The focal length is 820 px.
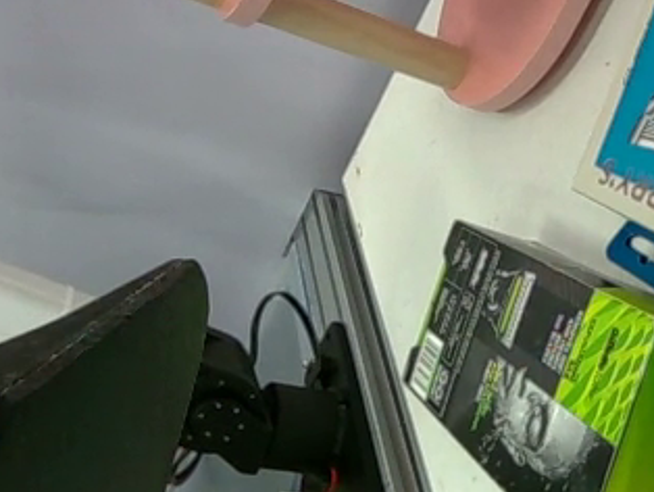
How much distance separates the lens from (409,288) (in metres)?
0.62

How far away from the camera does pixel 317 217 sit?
0.83m

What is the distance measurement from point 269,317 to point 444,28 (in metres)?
0.42

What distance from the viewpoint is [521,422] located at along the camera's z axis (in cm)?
35.1

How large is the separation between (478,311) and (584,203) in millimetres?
90

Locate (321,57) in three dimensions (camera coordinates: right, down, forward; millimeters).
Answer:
(-4, -179, 774)

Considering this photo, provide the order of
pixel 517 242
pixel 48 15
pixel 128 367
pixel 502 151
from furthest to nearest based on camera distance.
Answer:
pixel 48 15, pixel 502 151, pixel 517 242, pixel 128 367

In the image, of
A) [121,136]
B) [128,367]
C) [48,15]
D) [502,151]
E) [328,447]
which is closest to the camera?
[128,367]

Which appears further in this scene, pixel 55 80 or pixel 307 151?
pixel 307 151

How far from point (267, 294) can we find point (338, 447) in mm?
313

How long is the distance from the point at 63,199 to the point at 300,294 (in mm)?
245

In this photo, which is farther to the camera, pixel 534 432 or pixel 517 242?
pixel 517 242

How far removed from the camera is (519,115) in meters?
0.52

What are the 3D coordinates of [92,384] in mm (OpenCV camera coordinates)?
(-29, 17, 110)

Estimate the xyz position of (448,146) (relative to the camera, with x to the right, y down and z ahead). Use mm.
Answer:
(92, -74, 608)

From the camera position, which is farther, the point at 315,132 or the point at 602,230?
the point at 315,132

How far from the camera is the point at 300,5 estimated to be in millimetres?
501

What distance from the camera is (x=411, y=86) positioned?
2.323 ft

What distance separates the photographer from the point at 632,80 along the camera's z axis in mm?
365

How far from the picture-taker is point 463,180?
57.3 cm

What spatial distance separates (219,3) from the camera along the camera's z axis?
0.50m

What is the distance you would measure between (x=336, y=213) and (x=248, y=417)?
0.908ft
